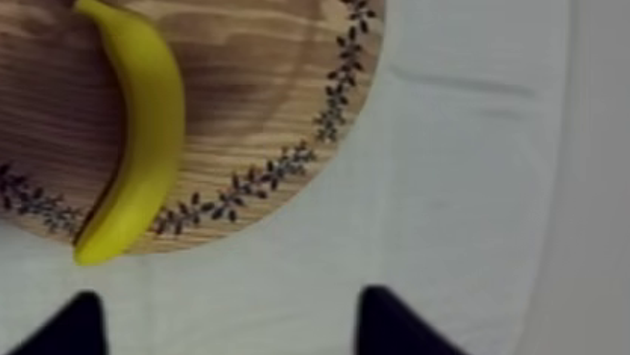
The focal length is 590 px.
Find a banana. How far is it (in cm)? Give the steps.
Pixel: (141, 58)
Edge pixels: (129, 12), (129, 245)
Size in the image = 245 - 12 = 233 px
Real size ≈ 12.3 cm
Distance = focal length · real size / size in the image = 590 · 12.3 / 233 = 31.1 cm
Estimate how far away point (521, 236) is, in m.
0.474
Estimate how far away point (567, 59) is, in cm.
44.8
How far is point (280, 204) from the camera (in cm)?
36.3
